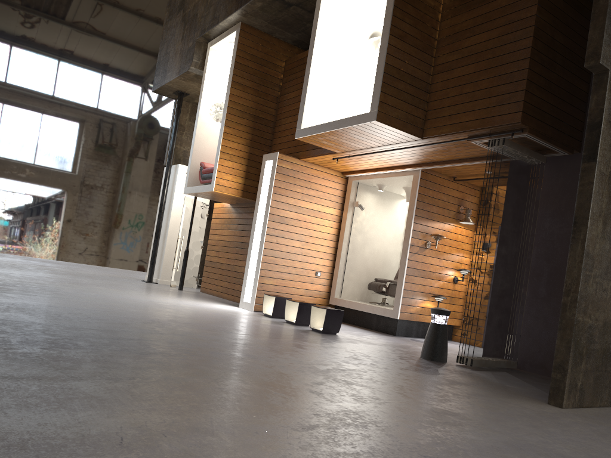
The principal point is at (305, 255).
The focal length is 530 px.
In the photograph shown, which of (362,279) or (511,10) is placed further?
(362,279)

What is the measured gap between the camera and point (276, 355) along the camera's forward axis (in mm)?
5346

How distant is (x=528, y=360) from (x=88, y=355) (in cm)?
586

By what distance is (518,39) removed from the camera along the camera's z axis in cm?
659

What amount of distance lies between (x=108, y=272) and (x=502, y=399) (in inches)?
511

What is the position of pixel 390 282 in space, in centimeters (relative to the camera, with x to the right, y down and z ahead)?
(170, 55, 1058)

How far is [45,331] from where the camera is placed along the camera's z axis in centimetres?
468

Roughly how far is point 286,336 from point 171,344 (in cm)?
223

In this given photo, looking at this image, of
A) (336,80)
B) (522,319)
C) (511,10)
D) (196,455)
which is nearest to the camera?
(196,455)

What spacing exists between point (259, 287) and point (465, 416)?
21.3 ft

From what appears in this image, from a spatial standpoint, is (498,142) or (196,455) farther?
(498,142)

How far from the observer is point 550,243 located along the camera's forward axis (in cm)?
735

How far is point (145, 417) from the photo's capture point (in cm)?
274

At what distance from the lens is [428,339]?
6.97 m

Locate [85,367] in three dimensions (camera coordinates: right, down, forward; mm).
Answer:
(-1508, 766, 3625)

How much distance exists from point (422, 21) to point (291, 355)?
17.0 feet

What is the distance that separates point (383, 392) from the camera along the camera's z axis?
4334 millimetres

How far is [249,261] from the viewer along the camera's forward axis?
10.4 metres

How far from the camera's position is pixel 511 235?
7019mm

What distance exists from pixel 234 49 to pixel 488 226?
264 inches

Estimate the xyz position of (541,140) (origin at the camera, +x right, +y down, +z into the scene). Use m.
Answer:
(3.00, -1.46, 6.71)

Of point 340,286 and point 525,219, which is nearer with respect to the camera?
point 525,219

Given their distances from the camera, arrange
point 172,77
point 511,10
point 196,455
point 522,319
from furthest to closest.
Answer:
1. point 172,77
2. point 522,319
3. point 511,10
4. point 196,455
